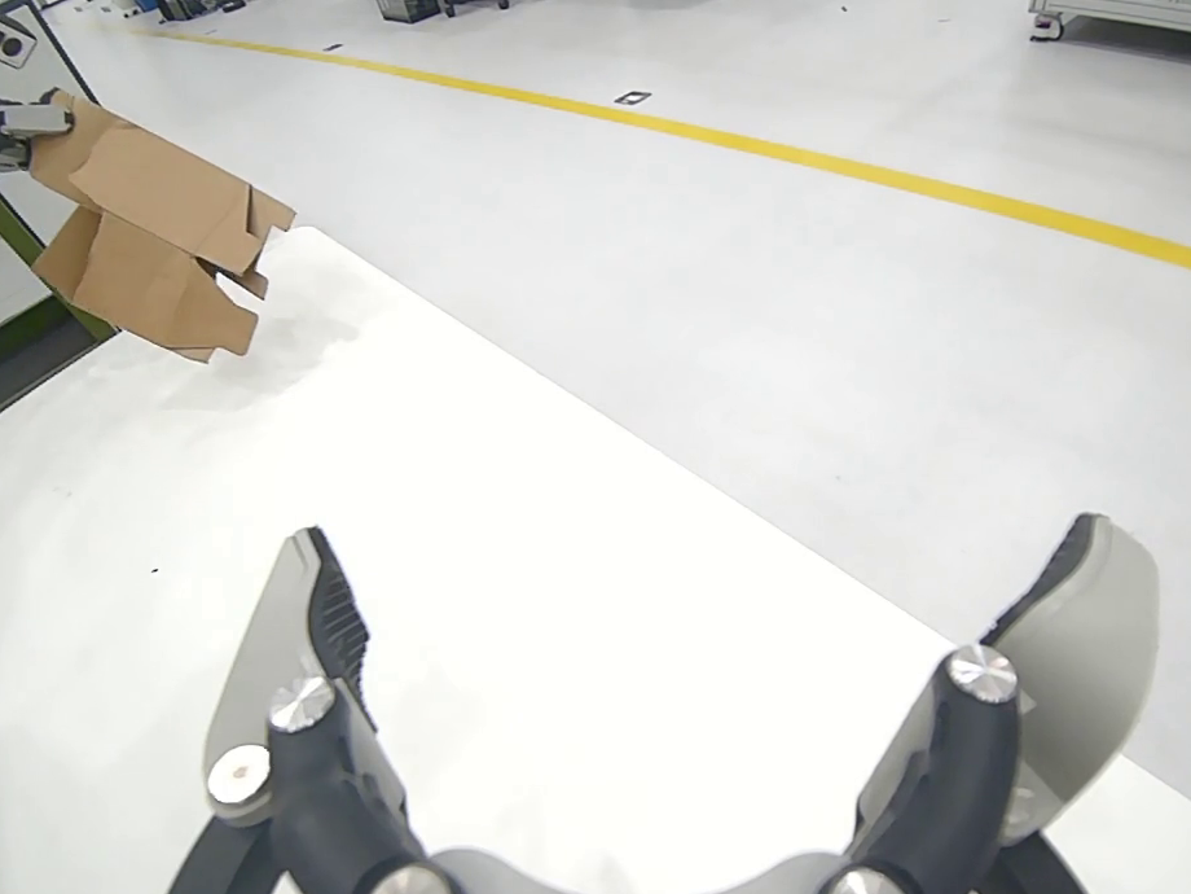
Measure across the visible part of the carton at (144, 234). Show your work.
Real span: about 20.0 cm
Edges: (34, 179), (264, 294)
Span in the image = sqrt((264 - 34)^2 + (294 - 179)^2) = 257 px
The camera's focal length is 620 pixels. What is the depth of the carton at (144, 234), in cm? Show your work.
Distance from the camera = focal length * real span / span in the image = 620 * 20.0 / 257 = 48.2 cm
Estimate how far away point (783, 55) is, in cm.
240.4
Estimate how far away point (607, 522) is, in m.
0.396
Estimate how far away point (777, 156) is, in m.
1.920
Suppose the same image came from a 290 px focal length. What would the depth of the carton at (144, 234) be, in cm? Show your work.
Distance from the camera = focal length * real span / span in the image = 290 * 20.0 / 257 = 22.6 cm
